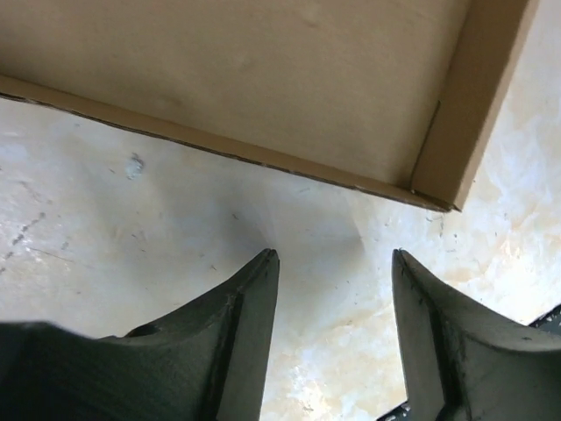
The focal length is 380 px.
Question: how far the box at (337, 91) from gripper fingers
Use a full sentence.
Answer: The distance separating the box at (337, 91) from the fingertips is 6.5 centimeters.

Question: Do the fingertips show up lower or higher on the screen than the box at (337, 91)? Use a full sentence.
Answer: In the picture, the fingertips appear lower than the box at (337, 91).

